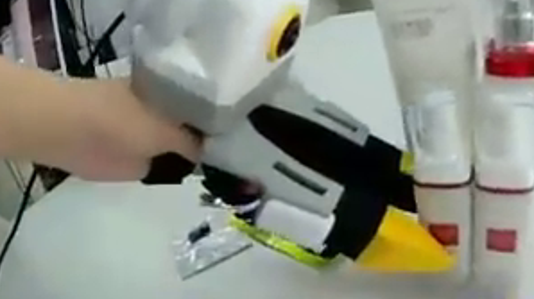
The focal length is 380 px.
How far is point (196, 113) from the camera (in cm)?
15.2
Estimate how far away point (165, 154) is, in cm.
18.4
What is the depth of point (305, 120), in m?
0.203
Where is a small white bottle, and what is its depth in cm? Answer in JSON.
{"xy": [438, 138], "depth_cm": 15.5}
